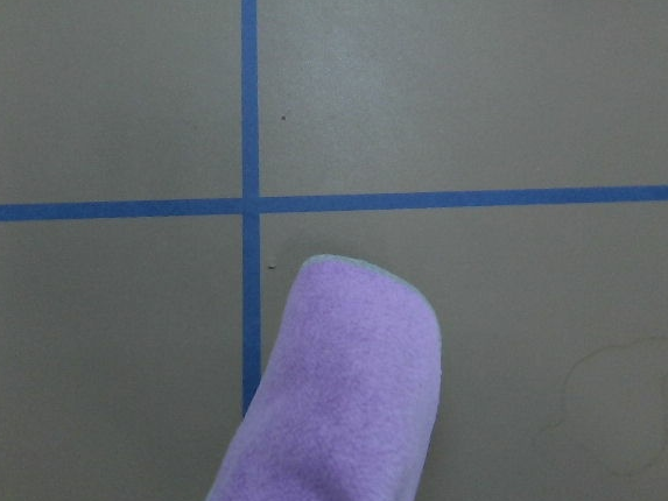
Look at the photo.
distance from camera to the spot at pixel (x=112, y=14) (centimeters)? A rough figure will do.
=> The spot at pixel (x=112, y=14) sits about 34 centimeters away.
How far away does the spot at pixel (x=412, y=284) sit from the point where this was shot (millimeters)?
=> Estimated at 313 millimeters.
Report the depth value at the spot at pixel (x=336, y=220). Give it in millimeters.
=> 319 millimeters.
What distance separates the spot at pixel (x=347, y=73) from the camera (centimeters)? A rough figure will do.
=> Its depth is about 34 centimeters.
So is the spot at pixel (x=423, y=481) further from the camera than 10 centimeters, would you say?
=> Yes.
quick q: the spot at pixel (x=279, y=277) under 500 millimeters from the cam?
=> Yes.
